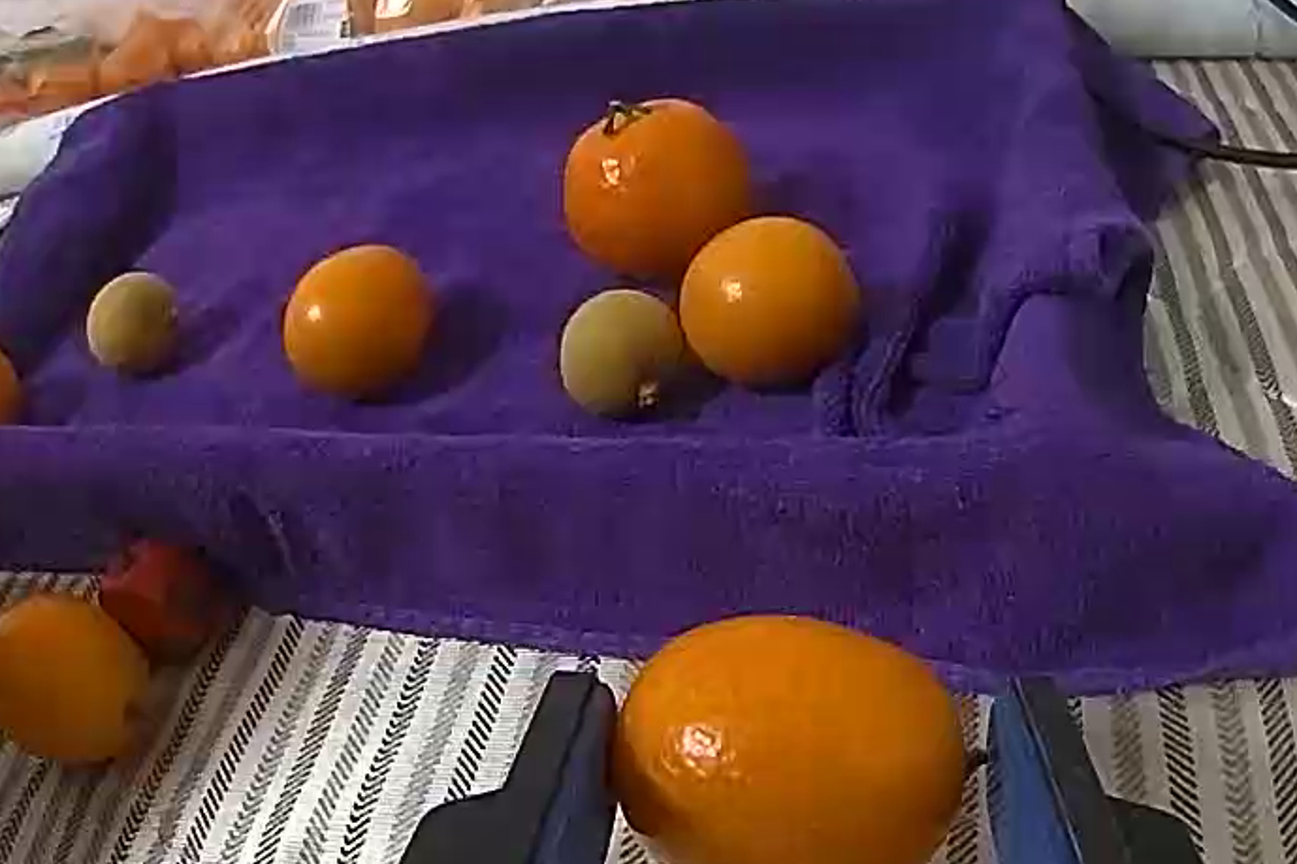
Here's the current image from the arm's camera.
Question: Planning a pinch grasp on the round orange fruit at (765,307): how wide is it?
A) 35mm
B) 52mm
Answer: A

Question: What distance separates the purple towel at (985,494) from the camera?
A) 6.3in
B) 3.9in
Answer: A

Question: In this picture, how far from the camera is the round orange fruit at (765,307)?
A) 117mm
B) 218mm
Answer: B

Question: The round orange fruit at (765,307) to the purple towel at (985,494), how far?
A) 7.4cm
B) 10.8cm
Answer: A

